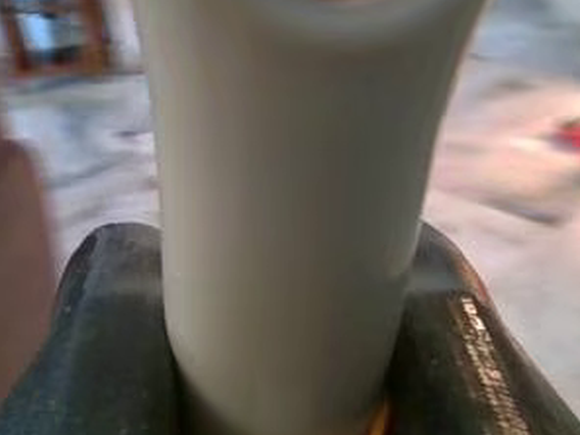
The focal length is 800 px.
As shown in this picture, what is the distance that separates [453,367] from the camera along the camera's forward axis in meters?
0.07

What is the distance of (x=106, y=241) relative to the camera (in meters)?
0.09

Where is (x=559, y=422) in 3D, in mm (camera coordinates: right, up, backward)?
(21, -16, -67)

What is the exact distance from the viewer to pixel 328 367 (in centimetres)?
6.5

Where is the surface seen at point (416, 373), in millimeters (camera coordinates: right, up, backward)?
(11, -13, -69)

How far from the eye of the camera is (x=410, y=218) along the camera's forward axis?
6.3 cm

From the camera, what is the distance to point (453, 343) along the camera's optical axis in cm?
7.1

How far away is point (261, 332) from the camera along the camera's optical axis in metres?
0.06

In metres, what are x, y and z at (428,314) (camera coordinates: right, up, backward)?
(0.012, -0.009, -0.074)

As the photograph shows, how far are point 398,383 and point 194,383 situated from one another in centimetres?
1.8

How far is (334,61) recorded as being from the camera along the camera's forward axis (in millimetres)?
69

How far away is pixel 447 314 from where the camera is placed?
0.07 m

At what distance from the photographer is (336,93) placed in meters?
0.07

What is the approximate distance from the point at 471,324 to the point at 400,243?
0.048 feet
